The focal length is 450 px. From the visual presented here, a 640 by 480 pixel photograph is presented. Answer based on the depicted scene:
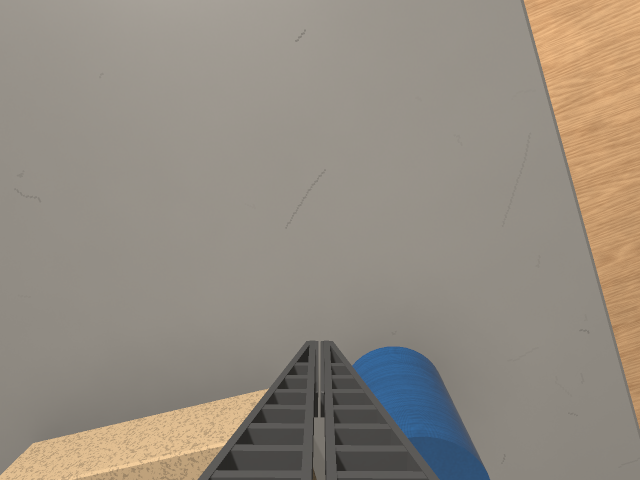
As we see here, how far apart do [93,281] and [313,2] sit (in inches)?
5.35

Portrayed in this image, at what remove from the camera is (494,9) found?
0.158m

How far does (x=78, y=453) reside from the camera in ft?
0.579

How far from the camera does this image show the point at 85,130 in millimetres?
170

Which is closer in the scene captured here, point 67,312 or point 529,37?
point 529,37

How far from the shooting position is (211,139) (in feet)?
0.556

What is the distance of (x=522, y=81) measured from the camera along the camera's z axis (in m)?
0.163

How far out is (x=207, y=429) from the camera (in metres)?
0.169

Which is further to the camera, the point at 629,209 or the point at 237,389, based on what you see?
the point at 629,209

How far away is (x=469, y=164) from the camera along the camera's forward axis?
0.169 m

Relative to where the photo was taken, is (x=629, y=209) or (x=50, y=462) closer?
(x=50, y=462)

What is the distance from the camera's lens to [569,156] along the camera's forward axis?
85.5 centimetres

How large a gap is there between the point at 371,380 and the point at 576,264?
0.301 feet

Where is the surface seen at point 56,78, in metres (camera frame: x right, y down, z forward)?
(-0.097, -0.060, 0.166)

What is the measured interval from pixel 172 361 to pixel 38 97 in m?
0.114

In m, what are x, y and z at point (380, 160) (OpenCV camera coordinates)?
(0.023, -0.030, 0.169)

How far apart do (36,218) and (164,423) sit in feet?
0.314
